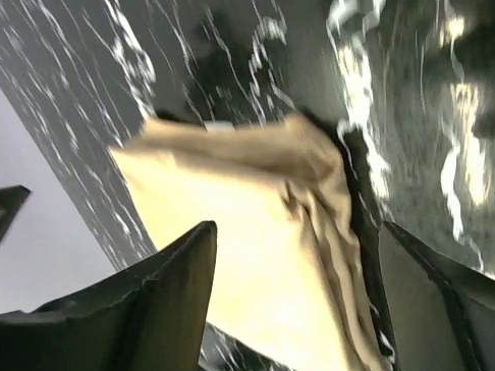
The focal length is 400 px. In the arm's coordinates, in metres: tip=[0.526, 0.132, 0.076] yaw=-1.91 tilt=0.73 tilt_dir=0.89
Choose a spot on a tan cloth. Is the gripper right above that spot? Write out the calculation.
Tan cloth: pixel (289, 295)
Going straight down, the gripper lands at: (386, 153)
Offset right in the image ≈ -0.040 m
Offset up in the image ≈ -0.114 m
Image right, in the arm's axes = (cos(yaw), sin(yaw)) = (cos(-1.91), sin(-1.91)) = (-0.333, -0.943)
Image up, in the arm's axes = (-sin(yaw), cos(yaw)) = (0.943, -0.333)
Move = offset right × image right + offset up × image up = -0.040 × (-0.333, -0.943) + (-0.114) × (0.943, -0.333) = (-0.094, 0.076) m
Target = tip + move = (0.526, 0.132) + (-0.094, 0.076) = (0.432, 0.208) m
Distance to move = √((-0.094)² + 0.076²) = 0.121 m
Lined up (within 0.02 m)? 0.121 ≥ 0.02, so no
